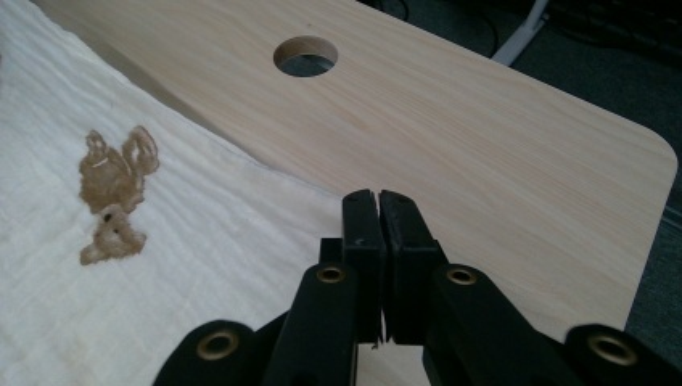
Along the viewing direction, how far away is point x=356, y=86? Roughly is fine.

Around 10 inches

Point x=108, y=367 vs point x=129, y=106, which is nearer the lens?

Point x=108, y=367

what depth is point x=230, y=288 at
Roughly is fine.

Around 7 inches

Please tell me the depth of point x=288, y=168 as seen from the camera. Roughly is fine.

Around 8 inches

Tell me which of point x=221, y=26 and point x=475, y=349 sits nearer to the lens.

Point x=475, y=349

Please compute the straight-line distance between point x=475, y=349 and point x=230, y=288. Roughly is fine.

Around 6 inches

